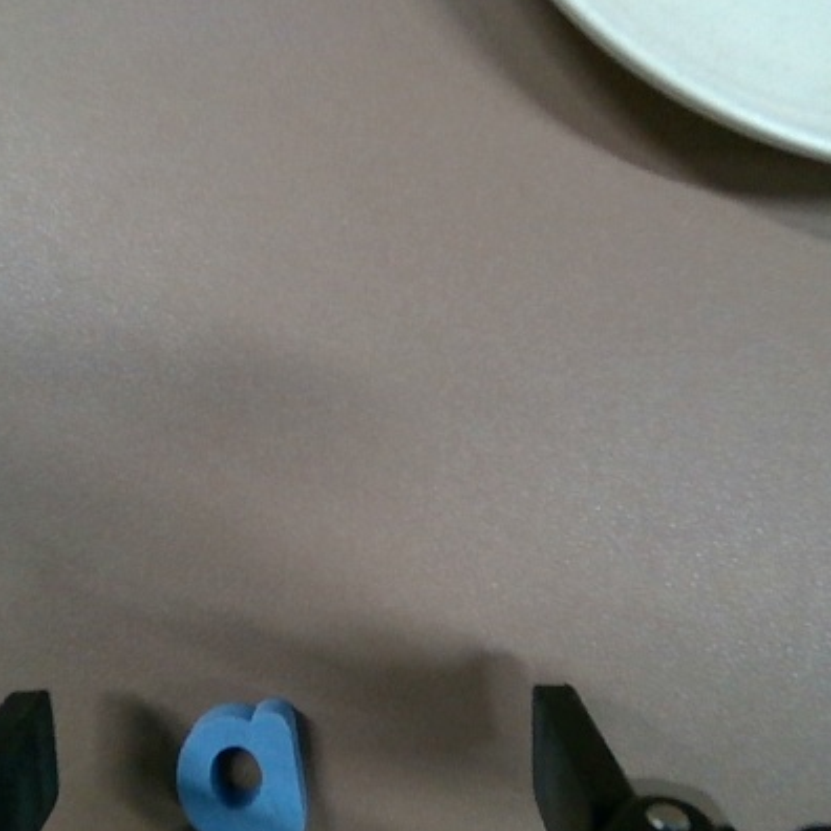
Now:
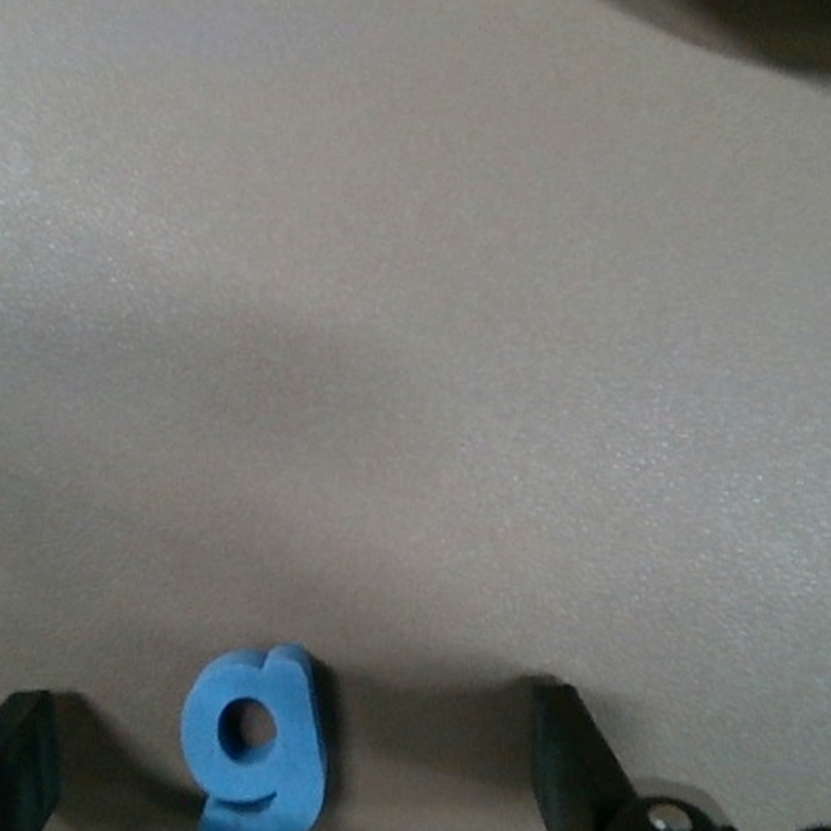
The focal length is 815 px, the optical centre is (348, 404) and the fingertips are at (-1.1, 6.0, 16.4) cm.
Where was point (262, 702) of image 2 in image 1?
[250, 751]
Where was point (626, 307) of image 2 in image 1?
[597, 365]
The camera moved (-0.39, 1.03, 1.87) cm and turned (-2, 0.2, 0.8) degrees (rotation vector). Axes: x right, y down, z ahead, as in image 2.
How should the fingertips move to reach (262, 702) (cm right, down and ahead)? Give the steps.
Match in image 1: (250, 751)
Lens distortion: small, but the shift is too small to rely on once the turn is undone
Depth ≈ 14.0 cm
Right of the camera = (x - centre x) · depth / focal length = (262 - 348) · 14.0 / 815 = -1.5 cm
Down from the camera = (y - centre y) · depth / focal length = (702 - 404) · 14.0 / 815 = 5.1 cm
From the fingertips = (right, down, depth) - fingertips = (-1.5, 5.1, 14.0) - (-1.1, 6.0, 16.4) = (-0.4, -0.9, -2.4) cm
If I closed now, would that point be between the fingertips? maybe
